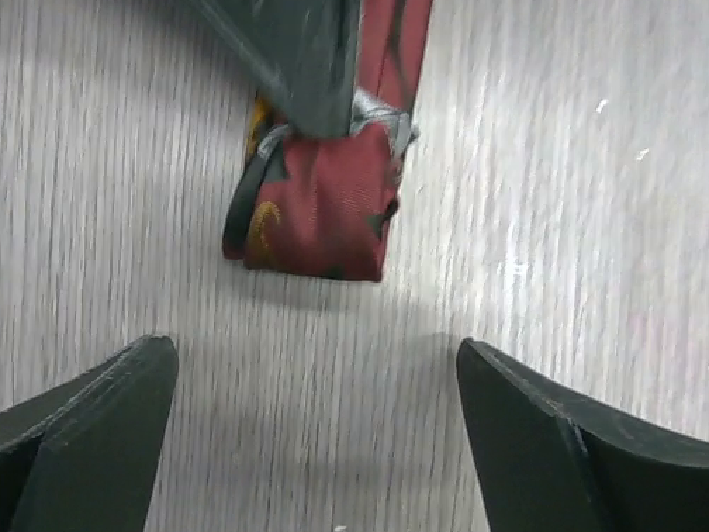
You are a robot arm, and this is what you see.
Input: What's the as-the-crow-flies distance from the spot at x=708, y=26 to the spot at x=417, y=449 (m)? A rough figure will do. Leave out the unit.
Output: 0.15
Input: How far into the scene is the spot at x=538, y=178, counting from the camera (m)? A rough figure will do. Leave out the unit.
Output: 0.16
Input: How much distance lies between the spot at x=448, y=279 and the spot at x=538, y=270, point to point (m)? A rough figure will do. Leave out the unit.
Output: 0.03
